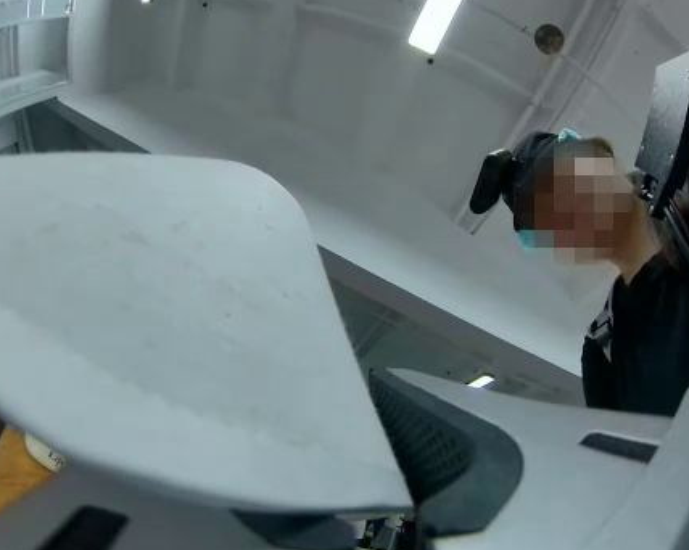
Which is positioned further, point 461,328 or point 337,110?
point 337,110

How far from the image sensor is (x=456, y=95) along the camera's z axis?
165.0cm

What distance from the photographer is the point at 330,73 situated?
6.427 feet

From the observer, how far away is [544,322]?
169.4 cm

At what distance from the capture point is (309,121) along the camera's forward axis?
2.344 m

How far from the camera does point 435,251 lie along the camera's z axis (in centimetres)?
187.0

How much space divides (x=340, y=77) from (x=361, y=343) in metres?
3.589

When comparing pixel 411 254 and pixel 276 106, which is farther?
pixel 276 106

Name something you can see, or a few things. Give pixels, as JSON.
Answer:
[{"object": "shade", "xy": [129, 322]}]

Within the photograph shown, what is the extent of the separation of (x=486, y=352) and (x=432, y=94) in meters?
2.218

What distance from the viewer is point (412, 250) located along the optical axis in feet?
5.902

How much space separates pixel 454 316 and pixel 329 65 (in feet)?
8.405

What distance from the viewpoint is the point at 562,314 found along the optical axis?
1.819 meters

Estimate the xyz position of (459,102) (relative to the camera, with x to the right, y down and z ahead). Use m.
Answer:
(0.994, -1.515, 1.669)

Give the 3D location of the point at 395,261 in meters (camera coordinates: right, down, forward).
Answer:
(0.349, -0.092, 1.647)

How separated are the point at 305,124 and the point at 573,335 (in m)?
3.497

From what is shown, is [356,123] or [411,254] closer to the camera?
[411,254]

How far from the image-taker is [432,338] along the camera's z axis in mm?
3322
